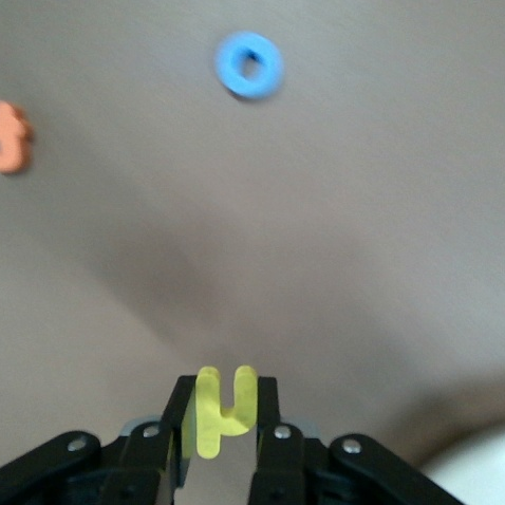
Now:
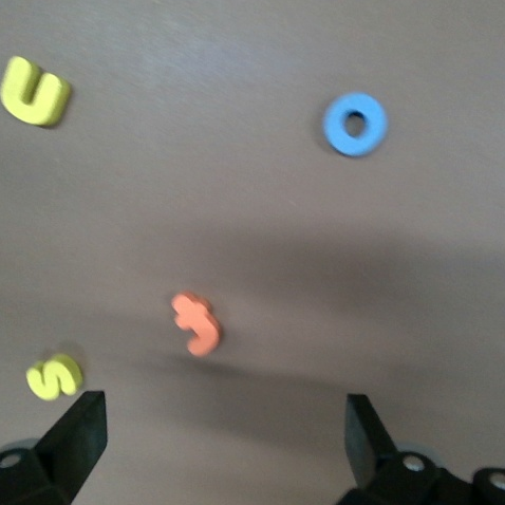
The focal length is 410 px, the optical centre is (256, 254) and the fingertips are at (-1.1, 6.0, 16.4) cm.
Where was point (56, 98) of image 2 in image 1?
out of view
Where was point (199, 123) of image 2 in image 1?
out of view
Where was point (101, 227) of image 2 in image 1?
out of view
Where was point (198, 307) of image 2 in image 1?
[15, 126]
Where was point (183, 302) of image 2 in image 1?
[3, 111]
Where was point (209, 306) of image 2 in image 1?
[28, 133]
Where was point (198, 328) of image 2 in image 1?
[4, 143]
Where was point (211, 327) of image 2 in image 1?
[18, 152]
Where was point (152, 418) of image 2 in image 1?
out of view
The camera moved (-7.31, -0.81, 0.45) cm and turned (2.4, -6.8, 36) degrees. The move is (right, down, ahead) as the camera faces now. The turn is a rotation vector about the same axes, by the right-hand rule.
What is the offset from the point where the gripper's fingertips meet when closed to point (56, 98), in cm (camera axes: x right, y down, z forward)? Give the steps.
Match in image 1: out of view, so can't triangulate
Estimated depth ≈ 17.7 cm
Right of the camera = (x − centre x) × depth / focal length = (56 − 256) × 17.7 / 410 = -8.6 cm
Down from the camera = (y − centre y) × depth / focal length = (98 − 254) × 17.7 / 410 = -6.7 cm
Offset = (right, down, depth) − fingertips = (-8.6, -6.7, 17.7) − (-1.1, 6.0, 16.4) = (-7.5, -12.7, 1.3) cm
Between the fingers? no
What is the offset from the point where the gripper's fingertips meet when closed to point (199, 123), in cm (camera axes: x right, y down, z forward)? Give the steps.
Match in image 1: out of view, so can't triangulate
Estimated depth ≈ 18.4 cm
Right of the camera = (x − centre x) × depth / focal length = (199 − 256) × 18.4 / 410 = -2.6 cm
Down from the camera = (y − centre y) × depth / focal length = (123 − 254) × 18.4 / 410 = -5.9 cm
Offset = (right, down, depth) − fingertips = (-2.6, -5.9, 18.4) − (-1.1, 6.0, 16.4) = (-1.5, -11.9, 2.0) cm
Between the fingers? no
